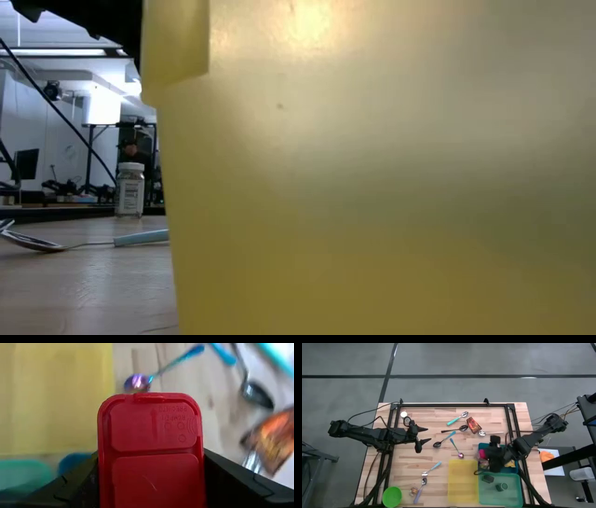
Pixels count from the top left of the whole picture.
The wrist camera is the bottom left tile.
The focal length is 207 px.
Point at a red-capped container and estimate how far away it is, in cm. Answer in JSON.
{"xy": [150, 461], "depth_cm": 8.7}
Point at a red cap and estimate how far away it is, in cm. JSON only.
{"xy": [150, 501], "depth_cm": 8.5}
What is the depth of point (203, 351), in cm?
36.5
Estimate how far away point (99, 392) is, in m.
0.319
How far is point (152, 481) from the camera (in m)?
0.086
